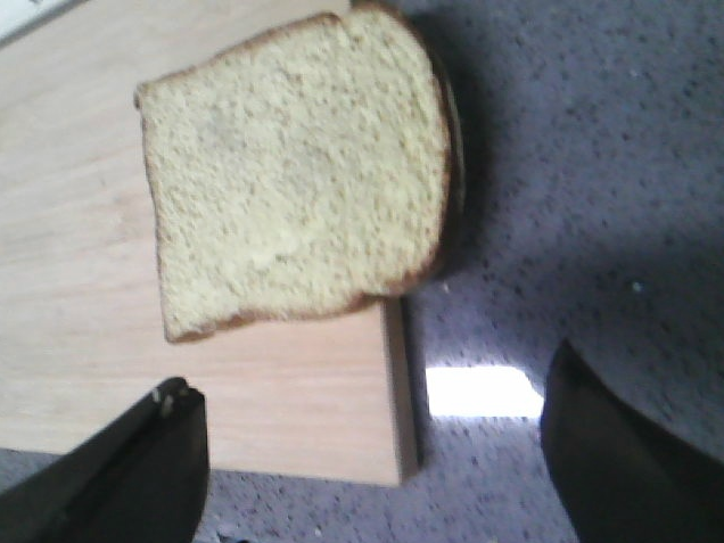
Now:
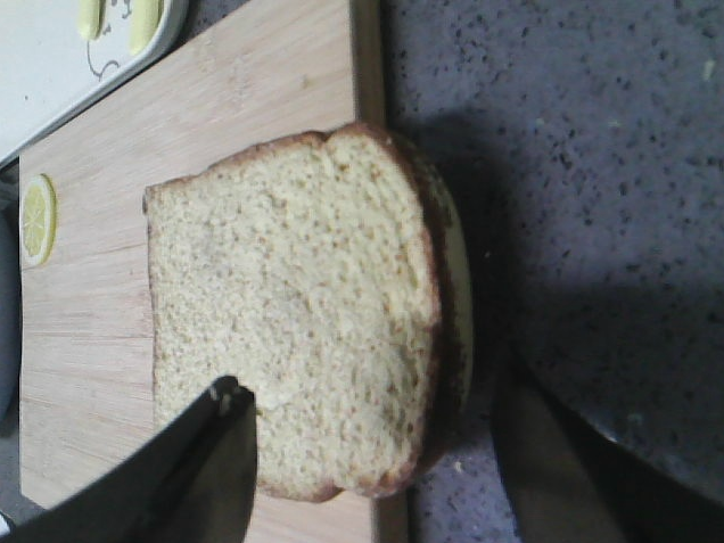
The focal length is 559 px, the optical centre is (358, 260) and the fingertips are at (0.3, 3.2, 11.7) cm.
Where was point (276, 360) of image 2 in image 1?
[299, 208]
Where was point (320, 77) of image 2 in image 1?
out of view
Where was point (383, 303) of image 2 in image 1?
[400, 141]
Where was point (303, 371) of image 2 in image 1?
[327, 210]
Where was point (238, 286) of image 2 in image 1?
[254, 155]
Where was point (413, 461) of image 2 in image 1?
[432, 254]
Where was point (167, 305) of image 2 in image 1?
[171, 189]
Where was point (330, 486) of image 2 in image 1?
[358, 295]
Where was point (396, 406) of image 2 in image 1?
[415, 218]
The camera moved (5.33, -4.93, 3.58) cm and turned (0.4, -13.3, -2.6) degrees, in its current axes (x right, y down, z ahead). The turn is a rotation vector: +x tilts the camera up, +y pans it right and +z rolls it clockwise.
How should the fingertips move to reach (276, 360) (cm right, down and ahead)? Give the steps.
Match in image 1: (299, 208)
Lens distortion: small
With the camera's turn undone = (299, 208) rotated by (-0.4, 13.3, 2.6) degrees = (432, 212)
Shift in x = 432 − 276 = 156 px
Pixels from centre = 432 − 358 = 74 px
Depth = (focal length × move right − pixels from centre × move ahead) ÷ shift = (559 × 5.33 − 74 × 3.58) ÷ 156 = (2979.47 − 264.92) ÷ 156 = 2714.55 ÷ 156 = 17.4 cm
Right of the camera = (x − centre x) × depth ÷ focal length = (276 − 358) × 17.4 ÷ 559 = -2.6 cm
Down from the camera = (y − centre y) × depth ÷ focal length = (360 − 260) × 17.4 ÷ 559 = 3.1 cm
From the fingertips = (right, down, depth) − fingertips = (-2.6, 3.1, 17.4) − (0.3, 3.2, 11.7) = (-2.9, -0.1, 5.7) cm
Between the fingers? no
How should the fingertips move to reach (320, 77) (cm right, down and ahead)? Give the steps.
Match in image 1: out of view, so can't triangulate
Estimated depth ≈ 19.3 cm
Right of the camera = (x − centre x) × depth ÷ focal length = (320 − 358) × 19.3 ÷ 559 = -1.3 cm
Down from the camera = (y − centre y) × depth ÷ focal length = (77 − 260) × 19.3 ÷ 559 = -6.3 cm
From the fingertips = (right, down, depth) − fingertips = (-1.3, -6.3, 19.3) − (0.3, 3.2, 11.7) = (-1.6, -9.5, 7.6) cm
Between the fingers? no
